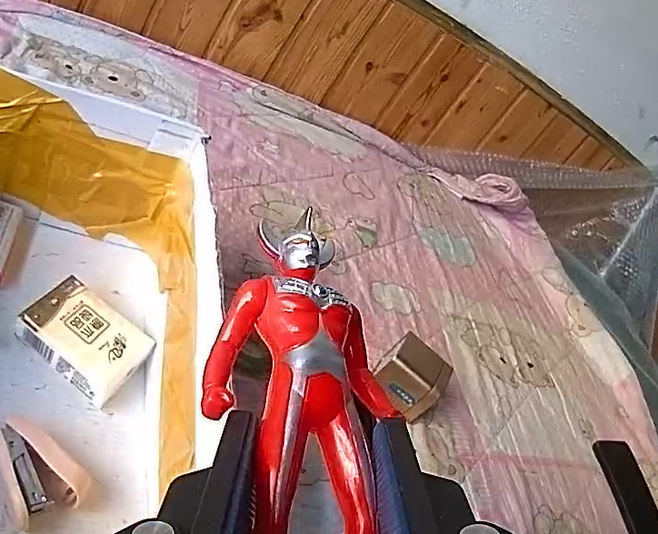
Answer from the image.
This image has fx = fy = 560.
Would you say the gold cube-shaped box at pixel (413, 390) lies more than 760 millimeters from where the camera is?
No.
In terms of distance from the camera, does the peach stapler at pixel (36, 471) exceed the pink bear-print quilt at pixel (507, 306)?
No.
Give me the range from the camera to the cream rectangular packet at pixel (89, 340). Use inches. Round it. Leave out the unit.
13
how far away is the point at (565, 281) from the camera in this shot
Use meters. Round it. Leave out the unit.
0.83
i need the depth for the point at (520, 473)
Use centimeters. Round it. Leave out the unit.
49
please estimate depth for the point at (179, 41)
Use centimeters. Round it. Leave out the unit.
68
